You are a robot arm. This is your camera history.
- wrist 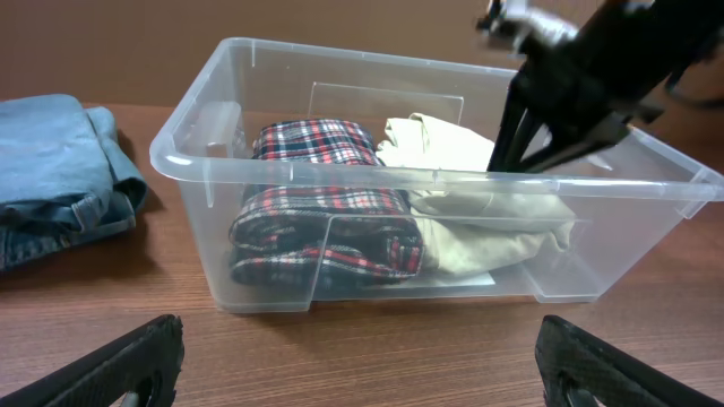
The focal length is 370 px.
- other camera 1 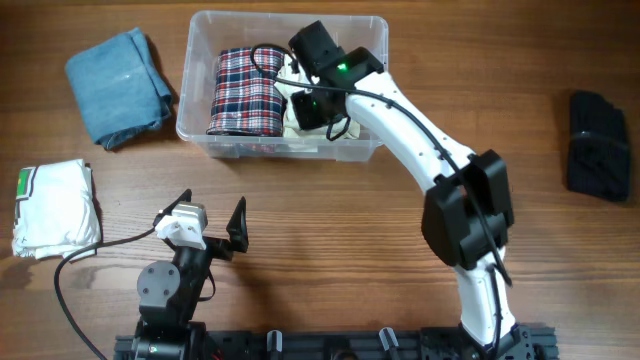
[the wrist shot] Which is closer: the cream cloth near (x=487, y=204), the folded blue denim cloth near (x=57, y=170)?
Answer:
The cream cloth is nearer.
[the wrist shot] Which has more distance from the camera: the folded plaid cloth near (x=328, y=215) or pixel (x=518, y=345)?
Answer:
Pixel (x=518, y=345), it's more distant.
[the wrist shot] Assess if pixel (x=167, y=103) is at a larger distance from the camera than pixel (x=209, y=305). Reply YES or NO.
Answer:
YES
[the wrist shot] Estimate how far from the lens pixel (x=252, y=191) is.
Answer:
It's 8 inches away.
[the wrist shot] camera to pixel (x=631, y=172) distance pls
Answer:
I'd say 13 inches.
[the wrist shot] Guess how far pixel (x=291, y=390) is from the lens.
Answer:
Approximately 9 inches.
